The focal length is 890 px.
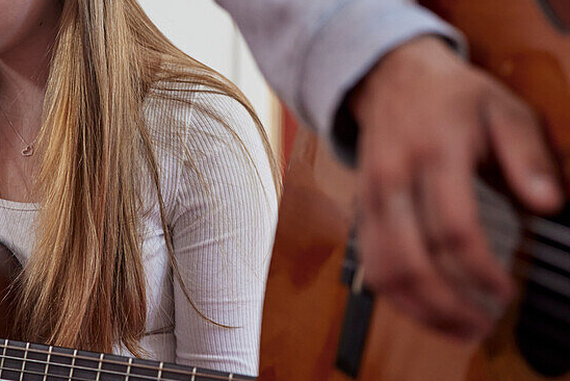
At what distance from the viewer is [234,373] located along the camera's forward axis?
3.35 feet

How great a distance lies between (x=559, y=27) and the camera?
0.50 meters

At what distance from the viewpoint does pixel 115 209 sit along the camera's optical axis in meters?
1.12

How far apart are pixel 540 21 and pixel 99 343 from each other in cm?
75

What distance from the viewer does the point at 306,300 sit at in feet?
2.14

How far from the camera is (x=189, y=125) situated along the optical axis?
1.18 meters

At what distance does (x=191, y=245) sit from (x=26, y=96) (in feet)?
1.10

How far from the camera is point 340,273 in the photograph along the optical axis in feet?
2.04

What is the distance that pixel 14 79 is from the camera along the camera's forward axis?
1.25m

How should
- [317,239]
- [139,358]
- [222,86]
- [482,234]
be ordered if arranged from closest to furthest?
1. [482,234]
2. [317,239]
3. [139,358]
4. [222,86]

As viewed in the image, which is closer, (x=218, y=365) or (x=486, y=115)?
(x=486, y=115)

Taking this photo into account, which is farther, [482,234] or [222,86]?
[222,86]

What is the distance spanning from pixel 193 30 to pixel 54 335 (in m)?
1.19

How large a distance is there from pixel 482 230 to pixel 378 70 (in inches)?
4.2

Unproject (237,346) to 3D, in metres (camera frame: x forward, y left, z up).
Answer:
(1.12, 0.06, -0.19)

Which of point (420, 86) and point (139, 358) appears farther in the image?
point (139, 358)

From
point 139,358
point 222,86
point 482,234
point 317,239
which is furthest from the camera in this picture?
point 222,86

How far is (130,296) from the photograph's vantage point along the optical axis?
111 cm

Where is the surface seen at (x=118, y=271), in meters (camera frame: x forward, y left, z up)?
(1.12, 0.21, -0.10)

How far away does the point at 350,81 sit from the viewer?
19.7 inches

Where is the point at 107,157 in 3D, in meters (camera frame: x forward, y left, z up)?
(1.13, 0.23, 0.04)

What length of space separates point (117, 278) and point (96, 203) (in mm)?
97

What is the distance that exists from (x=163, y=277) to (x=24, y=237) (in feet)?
0.62
